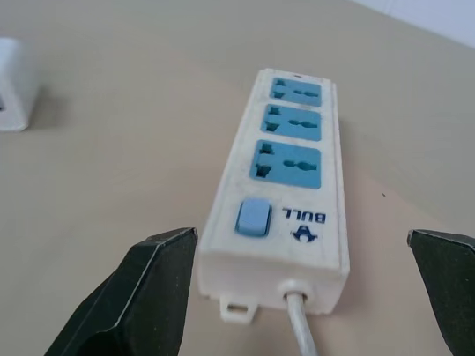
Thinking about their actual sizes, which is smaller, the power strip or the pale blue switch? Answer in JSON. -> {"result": "pale blue switch"}
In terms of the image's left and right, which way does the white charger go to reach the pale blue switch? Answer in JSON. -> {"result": "right"}
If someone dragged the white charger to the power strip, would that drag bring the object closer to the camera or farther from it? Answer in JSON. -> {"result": "closer"}
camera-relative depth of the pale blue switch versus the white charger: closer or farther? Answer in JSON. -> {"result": "closer"}
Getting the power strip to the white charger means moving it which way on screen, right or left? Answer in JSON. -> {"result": "left"}
